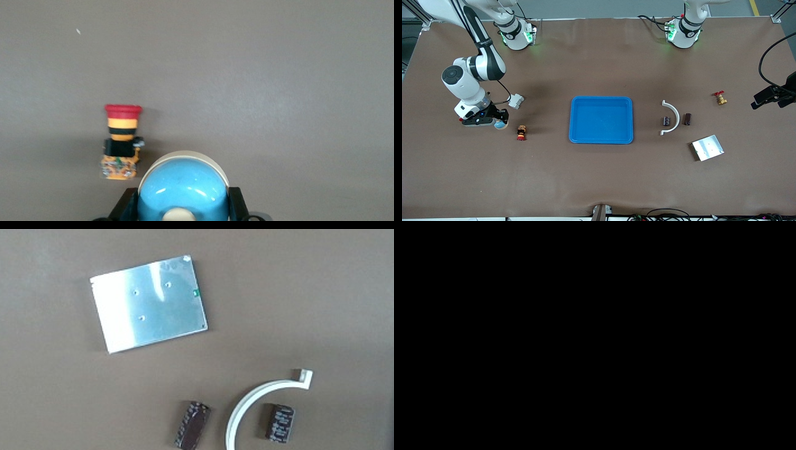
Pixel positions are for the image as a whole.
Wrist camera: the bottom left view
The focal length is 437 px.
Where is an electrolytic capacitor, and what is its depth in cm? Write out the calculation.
Location: (278, 423)
Edges: (276, 441), (285, 405)
Span in pixels = sqrt((285 - 276)**2 + (441 - 405)**2) = 37 px
True span ~ 4.9 cm
Depth = focal length * true span / span in pixels = 437 * 4.9 / 37 = 57.9 cm
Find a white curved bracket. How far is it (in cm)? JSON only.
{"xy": [230, 438], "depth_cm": 57.6}
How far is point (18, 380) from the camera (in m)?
0.584
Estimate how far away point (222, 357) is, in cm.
59.8
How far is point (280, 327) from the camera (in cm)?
60.1
